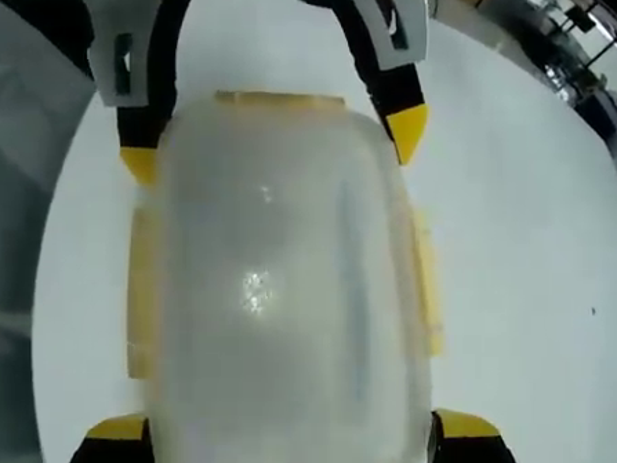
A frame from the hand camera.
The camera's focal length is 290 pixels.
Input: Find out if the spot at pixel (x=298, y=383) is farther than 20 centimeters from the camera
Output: No
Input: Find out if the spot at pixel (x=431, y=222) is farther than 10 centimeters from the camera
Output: Yes
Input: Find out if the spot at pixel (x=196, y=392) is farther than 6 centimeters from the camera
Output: Yes
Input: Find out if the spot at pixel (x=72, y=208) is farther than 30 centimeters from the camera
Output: No
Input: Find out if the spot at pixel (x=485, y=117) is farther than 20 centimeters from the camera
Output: Yes
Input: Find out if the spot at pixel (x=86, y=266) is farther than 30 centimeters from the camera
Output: No
